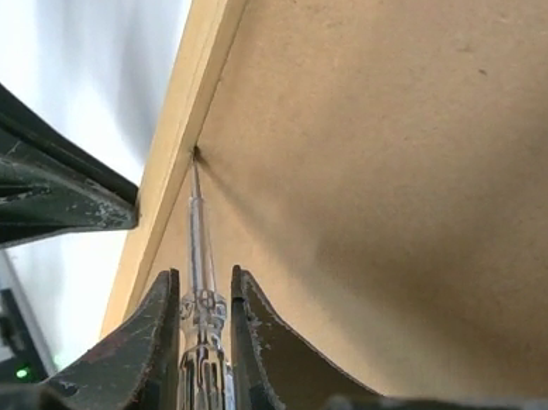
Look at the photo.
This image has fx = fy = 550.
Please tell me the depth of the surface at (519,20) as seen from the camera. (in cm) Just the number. 9.5
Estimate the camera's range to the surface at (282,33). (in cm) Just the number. 14.1
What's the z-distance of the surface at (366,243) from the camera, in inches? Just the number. 5.2
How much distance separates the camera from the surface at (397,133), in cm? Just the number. 11.8
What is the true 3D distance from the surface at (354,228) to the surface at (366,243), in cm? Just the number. 0.5
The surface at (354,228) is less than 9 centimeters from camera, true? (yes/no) no
